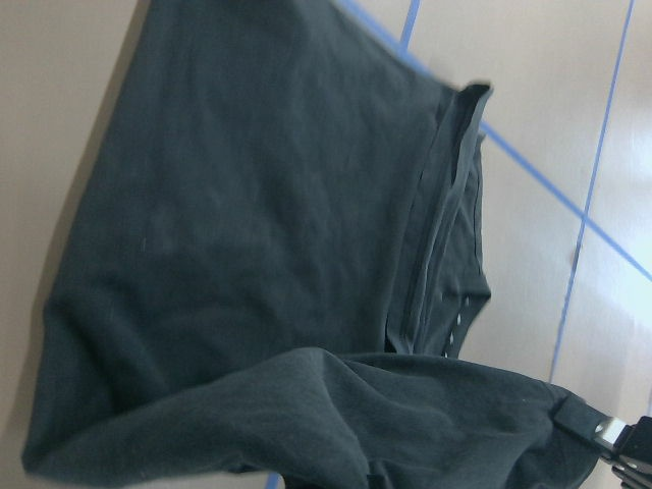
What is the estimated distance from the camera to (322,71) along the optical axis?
346 mm

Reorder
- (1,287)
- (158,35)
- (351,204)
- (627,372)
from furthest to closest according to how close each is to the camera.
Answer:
(627,372) → (351,204) → (158,35) → (1,287)

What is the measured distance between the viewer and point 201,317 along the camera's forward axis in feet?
0.925

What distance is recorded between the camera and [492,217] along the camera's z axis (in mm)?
501

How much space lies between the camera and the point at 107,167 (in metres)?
0.252

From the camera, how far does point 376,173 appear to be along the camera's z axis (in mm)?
381

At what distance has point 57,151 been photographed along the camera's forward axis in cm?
24.5

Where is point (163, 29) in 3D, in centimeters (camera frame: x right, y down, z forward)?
(-9.3, -12.4, 26.9)

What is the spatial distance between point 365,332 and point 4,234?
0.242m

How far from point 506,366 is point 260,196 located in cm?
37.5

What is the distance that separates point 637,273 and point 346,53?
0.664 metres

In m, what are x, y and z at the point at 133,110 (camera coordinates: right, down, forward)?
(-0.106, -0.075, 0.261)

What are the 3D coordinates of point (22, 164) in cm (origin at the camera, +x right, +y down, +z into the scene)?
(-15.2, -4.1, 23.6)

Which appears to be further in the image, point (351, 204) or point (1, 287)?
point (351, 204)

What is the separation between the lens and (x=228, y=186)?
0.298m

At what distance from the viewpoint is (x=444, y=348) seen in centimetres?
44.7

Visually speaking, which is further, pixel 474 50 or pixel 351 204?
pixel 474 50

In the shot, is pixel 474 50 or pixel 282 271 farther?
pixel 474 50

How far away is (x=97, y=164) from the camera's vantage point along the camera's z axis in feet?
0.818

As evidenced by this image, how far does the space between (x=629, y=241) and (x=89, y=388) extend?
77.4 centimetres

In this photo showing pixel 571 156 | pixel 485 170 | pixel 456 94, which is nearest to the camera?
pixel 456 94

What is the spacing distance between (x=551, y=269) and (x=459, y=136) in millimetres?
258

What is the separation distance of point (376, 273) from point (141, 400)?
0.635 ft
